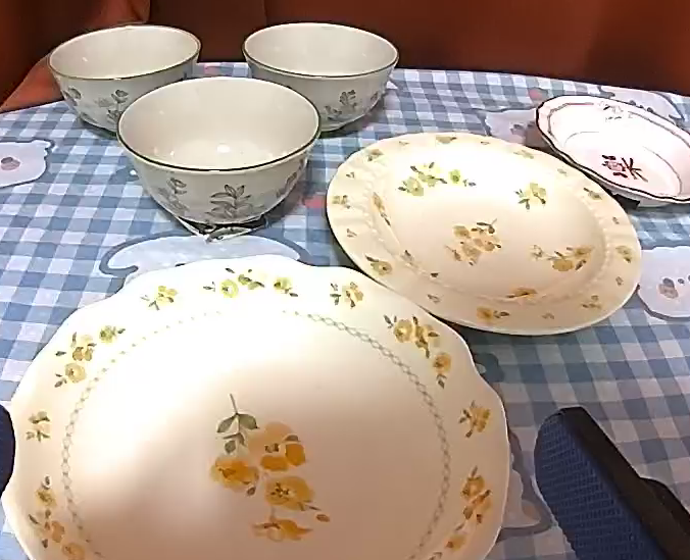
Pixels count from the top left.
Which sits further from the lens, the surface at 662,335 or the surface at 317,331?
Answer:
surface at 662,335
Let me know the depth of the surface at 68,498. (Unit: m) Number only.
Answer:
0.224
Give me the direct distance from the surface at 662,335 to the surface at 598,145. (Unit: m) Number only.
Answer:
0.227
What's the length of the vector from the surface at 504,362 to the surface at 223,303 in m? Number only.
Answer:
0.156
Camera-to-surface at 504,362 range in m? Number only.
Answer:
0.340
What's the camera depth reading for the surface at 223,303 in m? Number only.
Answer:
0.305
Report the depth value at the surface at 598,145. (Unit: m) Number only.
Answer:
0.527
0.41 metres — is the surface at 304,430 closer than that to the camera? Answer yes or no.
Answer:
Yes.
